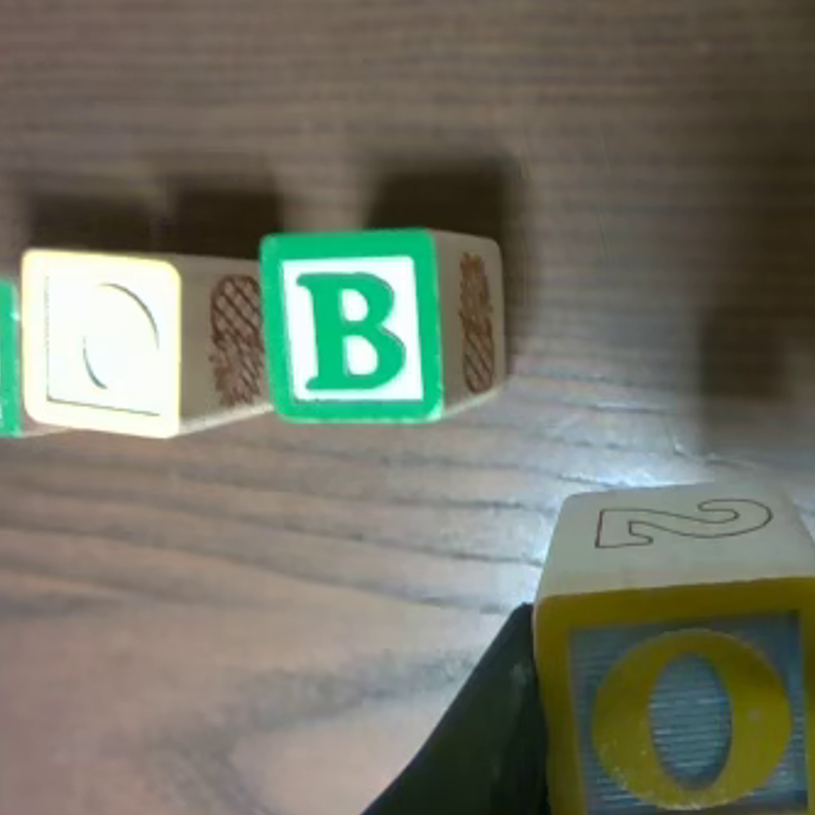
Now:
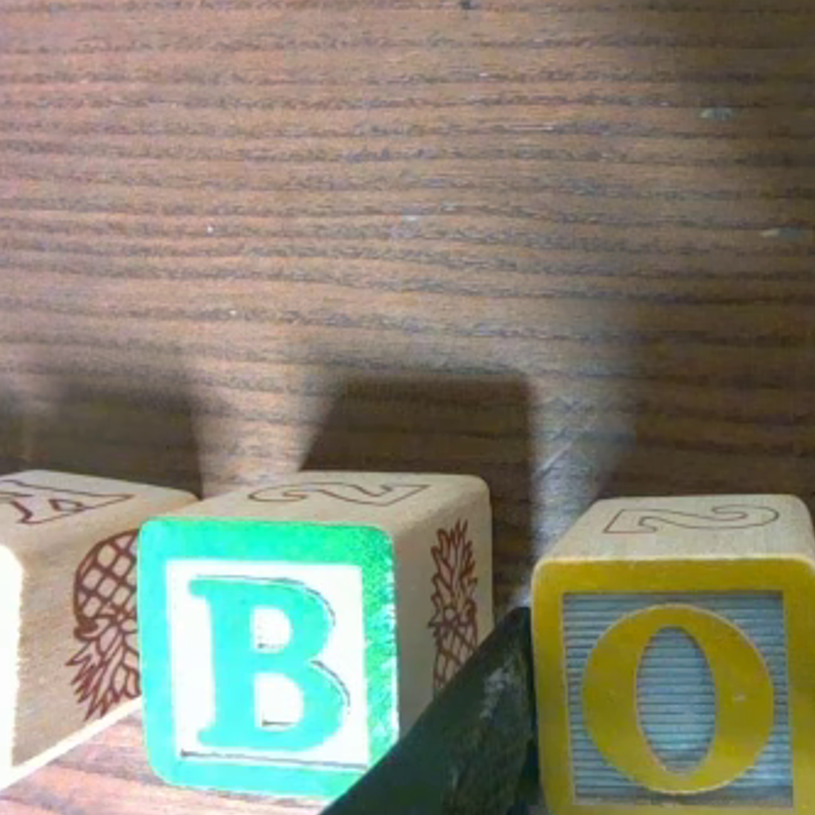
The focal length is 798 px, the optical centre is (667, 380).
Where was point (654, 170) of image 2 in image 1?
[614, 2]
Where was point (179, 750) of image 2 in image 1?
[294, 395]
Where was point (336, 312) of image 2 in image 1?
[382, 122]
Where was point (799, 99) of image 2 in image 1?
out of view
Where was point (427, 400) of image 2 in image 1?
[452, 185]
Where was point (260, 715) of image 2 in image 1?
[348, 368]
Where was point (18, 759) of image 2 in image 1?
[183, 416]
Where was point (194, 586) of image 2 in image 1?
[300, 280]
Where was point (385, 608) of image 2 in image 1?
[430, 286]
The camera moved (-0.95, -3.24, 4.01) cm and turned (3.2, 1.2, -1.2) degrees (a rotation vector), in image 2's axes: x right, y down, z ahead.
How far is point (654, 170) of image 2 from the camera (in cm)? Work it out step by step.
Same point in image 1: (614, 2)
Lens distortion: small
Without the rotation = (614, 2) rotated by (-3.2, -1.2, 1.2) degrees = (606, 54)
Disparity in y = 54 - 170 = -116 px
Pixels from centre = 54 - 380 = -326 px
Depth = (focal length × move down - pixels from centre × move ahead) / disparity = (798 × (-3.24) - (-326) × 4.01) / (-116) = (-2585.52 - (-1307.26)) / (-116) = -1278.26 / (-116) = 11.0 cm
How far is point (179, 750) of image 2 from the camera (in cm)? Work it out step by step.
Same point in image 1: (294, 395)
Lens distortion: small
Without the rotation = (294, 395) rotated by (-3.2, -1.2, 1.2) degrees = (272, 432)
Disparity in y = 432 - 750 = -318 px
Pixels from centre = 432 - 380 = 52 px
Depth = (focal length × move down - pixels from centre × move ahead) / disparity = (798 × (-3.24) - 52 × 4.01) / (-318) = (-2585.52 - 208.52) / (-318) = -2794.04 / (-318) = 8.8 cm
